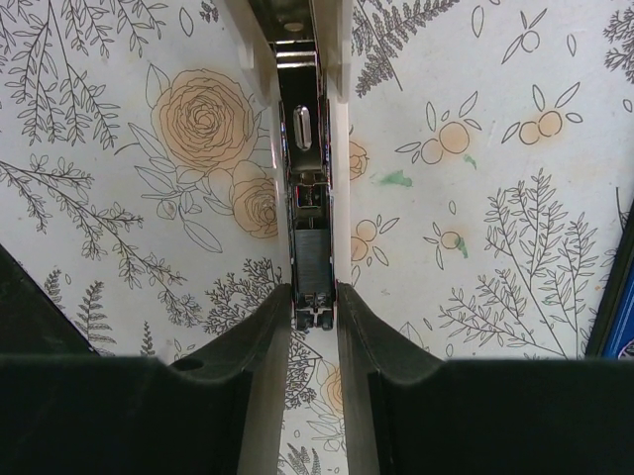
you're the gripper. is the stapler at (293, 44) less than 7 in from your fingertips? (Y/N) Y
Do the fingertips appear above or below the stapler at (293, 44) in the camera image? below
